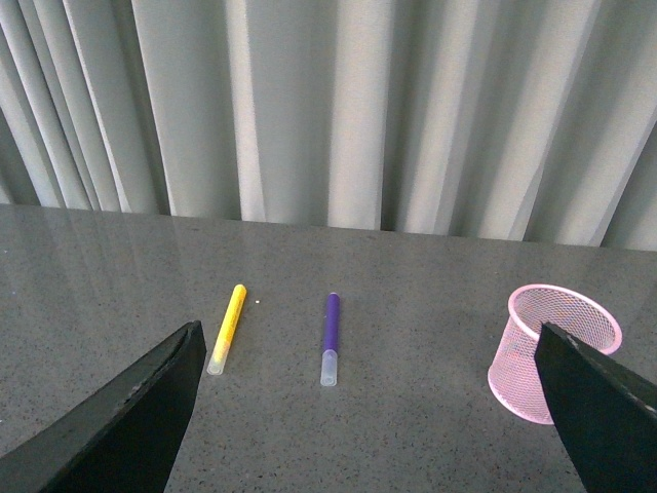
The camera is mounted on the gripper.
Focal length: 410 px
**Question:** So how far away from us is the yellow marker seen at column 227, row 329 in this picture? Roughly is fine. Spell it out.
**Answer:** Seventeen inches

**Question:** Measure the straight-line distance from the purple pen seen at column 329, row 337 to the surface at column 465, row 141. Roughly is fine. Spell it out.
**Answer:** Fourteen inches

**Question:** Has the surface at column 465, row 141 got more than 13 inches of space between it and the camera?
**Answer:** Yes

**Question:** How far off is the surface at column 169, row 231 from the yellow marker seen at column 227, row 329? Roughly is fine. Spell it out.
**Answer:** Eleven inches

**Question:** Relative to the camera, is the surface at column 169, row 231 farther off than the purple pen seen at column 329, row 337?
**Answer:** Yes

